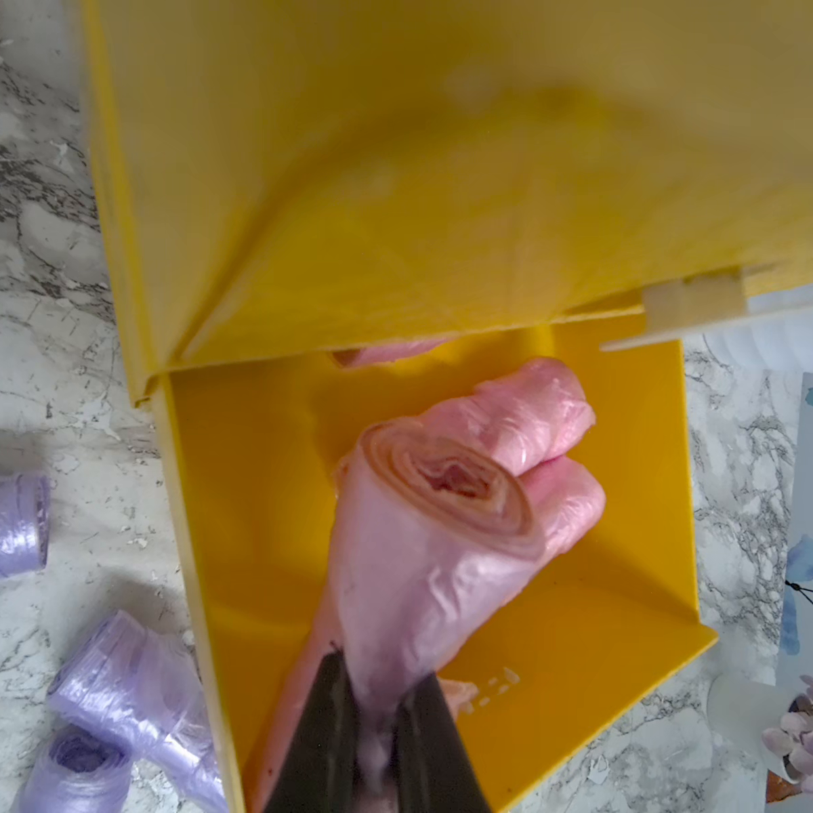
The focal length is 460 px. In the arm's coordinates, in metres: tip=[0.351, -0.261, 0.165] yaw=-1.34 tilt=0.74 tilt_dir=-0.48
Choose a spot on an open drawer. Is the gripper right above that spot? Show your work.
Open drawer: at (603, 599)
Going straight down, the gripper lands at: (210, 542)
Error right in the picture ≈ 0.140 m
Error up in the picture ≈ -0.017 m
Picture right, in the arm's axes = (cos(yaw), sin(yaw)) = (cos(-1.34), sin(-1.34)) = (0.229, -0.973)
Picture up, in the arm's axes = (-sin(yaw), cos(yaw)) = (0.973, 0.229)
Move = error right × picture right + error up × picture up = 0.140 × (0.229, -0.973) + (-0.017) × (0.973, 0.229) = (0.016, -0.140) m
New position = tip + move = (0.351, -0.261) + (0.016, -0.140) = (0.367, -0.401) m
Distance to move = √(0.016² + (-0.140)²) = 0.141 m
Lined up (within 0.02 m)? 0.141 ≥ 0.02, so no
